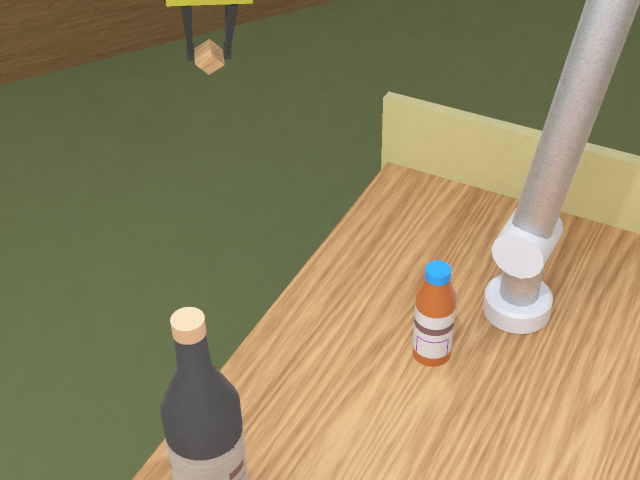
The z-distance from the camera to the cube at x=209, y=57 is 1.26 metres.
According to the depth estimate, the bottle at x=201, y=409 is 0.88 metres from the camera.
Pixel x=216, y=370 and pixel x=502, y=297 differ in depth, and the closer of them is pixel x=216, y=370.
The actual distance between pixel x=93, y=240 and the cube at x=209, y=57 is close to 1.46 metres.
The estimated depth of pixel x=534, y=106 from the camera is 3.09 metres.
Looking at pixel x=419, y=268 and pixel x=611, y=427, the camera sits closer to pixel x=611, y=427.
